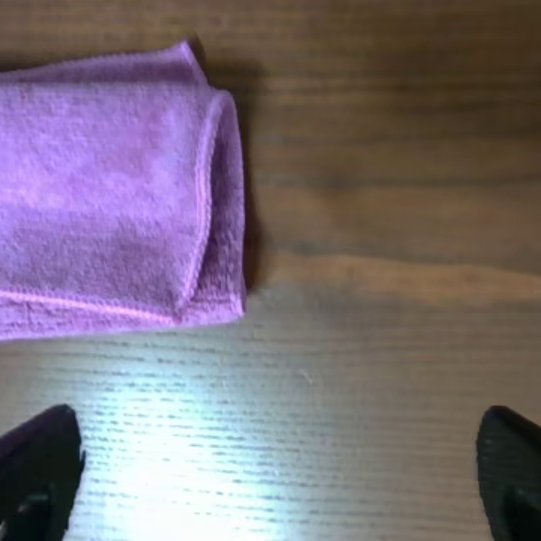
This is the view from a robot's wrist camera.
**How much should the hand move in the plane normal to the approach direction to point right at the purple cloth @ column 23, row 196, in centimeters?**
9.2 cm left, then 2.2 cm up

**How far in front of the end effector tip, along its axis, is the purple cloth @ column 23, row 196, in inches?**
approximately 3.9 in

